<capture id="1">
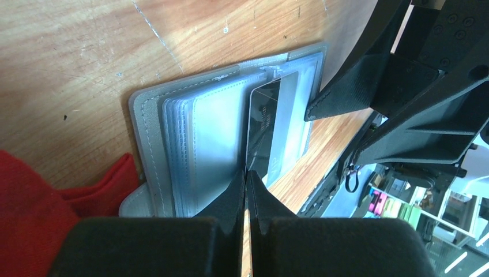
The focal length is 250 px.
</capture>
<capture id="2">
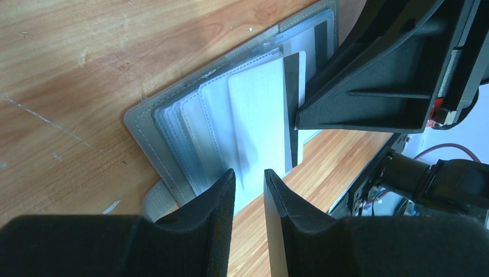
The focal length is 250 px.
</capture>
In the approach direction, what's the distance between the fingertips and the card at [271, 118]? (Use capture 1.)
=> Estimated 2.8 centimeters.
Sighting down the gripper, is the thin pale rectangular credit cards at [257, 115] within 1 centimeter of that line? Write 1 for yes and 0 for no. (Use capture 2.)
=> 0
